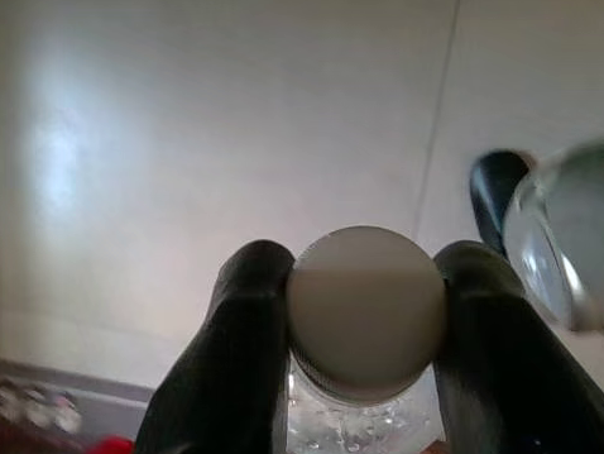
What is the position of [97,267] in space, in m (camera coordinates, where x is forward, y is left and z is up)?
(0.752, 0.296, -0.059)

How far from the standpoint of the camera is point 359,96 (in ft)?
1.996

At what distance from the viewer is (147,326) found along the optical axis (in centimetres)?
75.1

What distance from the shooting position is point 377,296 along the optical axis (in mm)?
84

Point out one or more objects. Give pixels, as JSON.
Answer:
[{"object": "clear bottle", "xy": [365, 314]}]

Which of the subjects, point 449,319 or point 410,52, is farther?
point 410,52

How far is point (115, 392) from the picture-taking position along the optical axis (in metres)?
0.795

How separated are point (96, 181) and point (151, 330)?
225mm

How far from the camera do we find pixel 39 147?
74.2 cm

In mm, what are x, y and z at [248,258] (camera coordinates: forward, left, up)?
(92, 9, -6)

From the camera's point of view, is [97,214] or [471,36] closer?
[471,36]

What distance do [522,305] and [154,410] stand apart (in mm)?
53

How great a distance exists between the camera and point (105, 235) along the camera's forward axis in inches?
28.97

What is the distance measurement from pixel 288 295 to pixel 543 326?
0.129 feet

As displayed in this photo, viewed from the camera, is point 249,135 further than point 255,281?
Yes

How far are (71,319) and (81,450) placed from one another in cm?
23.1

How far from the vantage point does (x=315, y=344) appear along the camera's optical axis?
8.1 cm

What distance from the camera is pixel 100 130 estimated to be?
0.702 m
